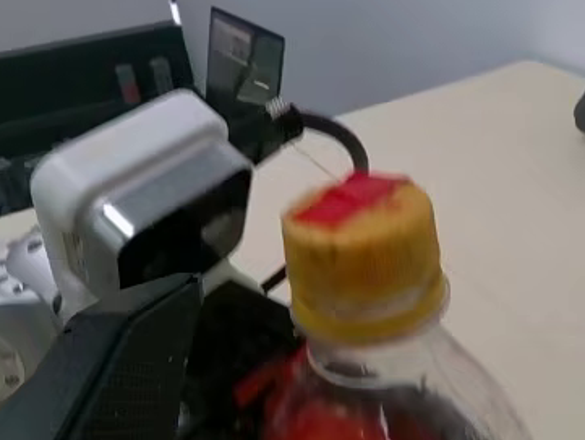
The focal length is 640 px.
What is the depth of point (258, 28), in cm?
86.9
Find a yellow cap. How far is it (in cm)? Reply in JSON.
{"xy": [358, 239], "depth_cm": 11.4}
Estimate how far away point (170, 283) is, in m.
0.093
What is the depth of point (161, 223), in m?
0.143
